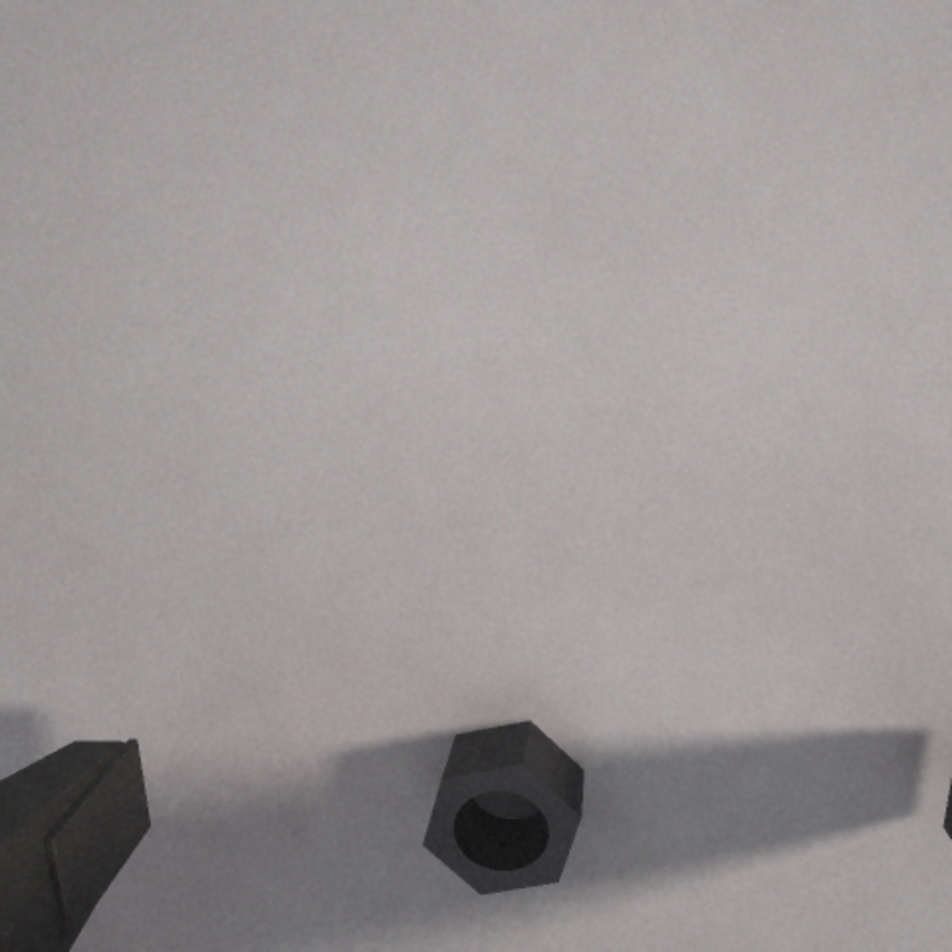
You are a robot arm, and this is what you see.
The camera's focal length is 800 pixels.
(1) Tell me the up/down offset of the spot at pixel (486, 70) relative to the end effector's line of sight in the wrist image. A rough figure will do.
Solution: Jog 9 cm up.
(2) how far from the spot at pixel (865, 647) are the gripper tips right now
A rough figure will do.
Solution: I estimate 5 cm.
(3) Tell me if the spot at pixel (240, 784) is further right than the fingers. (Y/N)
Solution: N
(4) up or down in the cam view to aim at the nut
Solution: It's down.
(5) For this image, determine the depth of the nut. A rough figure will do.
Solution: Close to 11 cm.
(6) In gripper-forward terms, how far away is the spot at pixel (486, 70) from the tips? A rough figure will do.
Solution: 1 cm more.
